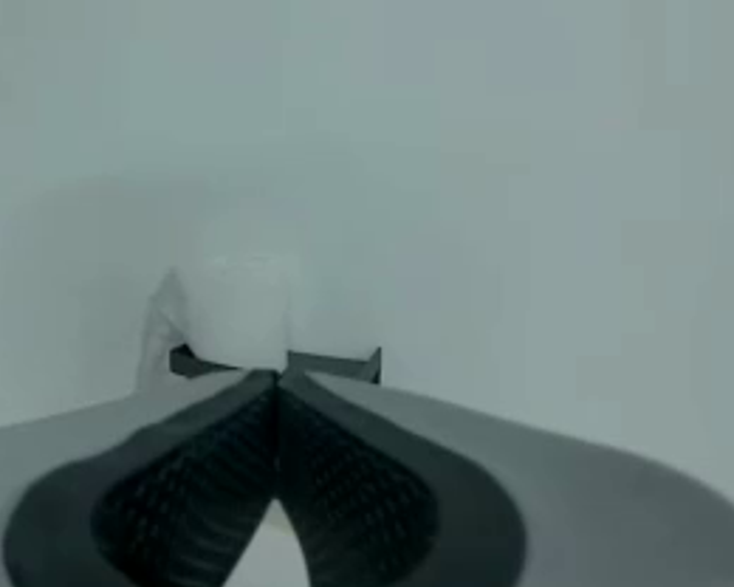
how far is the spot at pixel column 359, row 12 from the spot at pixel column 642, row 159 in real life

My estimate is 29.9 centimetres.

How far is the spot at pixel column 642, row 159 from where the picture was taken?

34.1 centimetres.

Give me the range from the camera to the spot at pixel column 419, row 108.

The spot at pixel column 419, row 108 sits about 37.5 centimetres away.

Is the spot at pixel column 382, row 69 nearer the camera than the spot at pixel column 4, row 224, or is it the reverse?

It's the spot at pixel column 382, row 69.

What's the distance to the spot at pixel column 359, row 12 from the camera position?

It's roughly 37.0 centimetres from the lens.

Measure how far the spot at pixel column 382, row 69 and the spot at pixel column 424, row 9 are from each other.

They're about 7.3 centimetres apart.

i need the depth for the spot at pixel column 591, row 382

38.3 centimetres from the camera.

